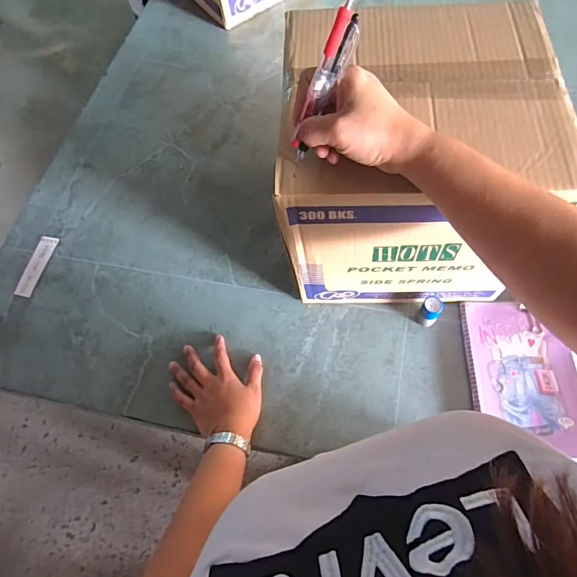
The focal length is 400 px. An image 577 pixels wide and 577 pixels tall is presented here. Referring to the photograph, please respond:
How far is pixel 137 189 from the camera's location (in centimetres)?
77.2

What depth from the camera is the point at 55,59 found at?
2107 mm

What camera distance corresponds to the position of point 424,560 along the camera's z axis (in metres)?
0.21

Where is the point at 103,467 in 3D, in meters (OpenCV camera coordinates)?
(-0.592, 0.572, 1.377)

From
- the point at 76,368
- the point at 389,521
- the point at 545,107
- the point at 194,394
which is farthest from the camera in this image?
the point at 76,368

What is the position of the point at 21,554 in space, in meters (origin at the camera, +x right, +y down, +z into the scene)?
(-0.801, 0.800, 1.324)

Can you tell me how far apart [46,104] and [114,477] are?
1.86 m

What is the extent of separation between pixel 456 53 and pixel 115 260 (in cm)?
61.0

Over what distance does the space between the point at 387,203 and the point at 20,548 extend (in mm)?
1573

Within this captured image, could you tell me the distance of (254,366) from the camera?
0.61m

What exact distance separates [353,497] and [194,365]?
1.267 ft

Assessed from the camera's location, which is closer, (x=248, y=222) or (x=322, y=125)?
(x=322, y=125)

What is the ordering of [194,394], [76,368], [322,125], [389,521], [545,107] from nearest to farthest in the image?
[389,521] → [322,125] → [545,107] → [194,394] → [76,368]

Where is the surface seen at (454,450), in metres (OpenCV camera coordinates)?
(0.107, 0.103, 0.255)

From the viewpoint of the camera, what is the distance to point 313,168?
1.257 ft

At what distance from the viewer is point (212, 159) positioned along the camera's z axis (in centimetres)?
78.6

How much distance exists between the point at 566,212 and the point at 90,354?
0.67 meters

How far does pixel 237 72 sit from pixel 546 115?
2.247ft

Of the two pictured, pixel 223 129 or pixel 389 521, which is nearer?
pixel 389 521

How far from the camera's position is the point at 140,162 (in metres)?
0.80

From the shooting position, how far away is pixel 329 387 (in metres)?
0.60

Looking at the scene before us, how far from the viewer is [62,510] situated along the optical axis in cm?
135.6

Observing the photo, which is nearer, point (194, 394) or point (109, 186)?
point (194, 394)
